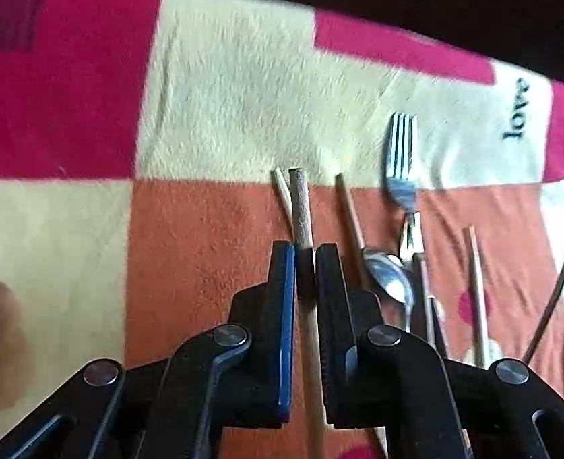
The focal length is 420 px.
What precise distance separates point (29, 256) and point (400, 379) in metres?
0.19

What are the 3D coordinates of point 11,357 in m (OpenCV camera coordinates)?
(-0.131, 0.068, 0.166)

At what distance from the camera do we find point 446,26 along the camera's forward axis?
748 mm

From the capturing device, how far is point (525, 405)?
0.202ft

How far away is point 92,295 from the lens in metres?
0.19

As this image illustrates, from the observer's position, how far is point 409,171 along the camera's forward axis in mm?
277

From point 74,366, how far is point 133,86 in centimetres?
14.8

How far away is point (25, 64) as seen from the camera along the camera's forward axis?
181mm

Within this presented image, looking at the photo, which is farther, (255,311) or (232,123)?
(232,123)

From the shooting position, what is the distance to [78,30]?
0.18 meters

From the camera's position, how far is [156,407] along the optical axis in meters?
0.07

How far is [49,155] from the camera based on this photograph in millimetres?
197

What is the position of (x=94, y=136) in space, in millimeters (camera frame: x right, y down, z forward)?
(-102, -47, 203)

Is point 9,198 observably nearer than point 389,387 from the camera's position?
No

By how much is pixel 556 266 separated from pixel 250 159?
28.5 cm

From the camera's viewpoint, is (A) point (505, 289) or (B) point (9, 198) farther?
(A) point (505, 289)

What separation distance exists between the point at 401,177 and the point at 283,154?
0.09 metres

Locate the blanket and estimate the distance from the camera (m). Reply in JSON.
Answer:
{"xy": [199, 82], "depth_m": 0.216}
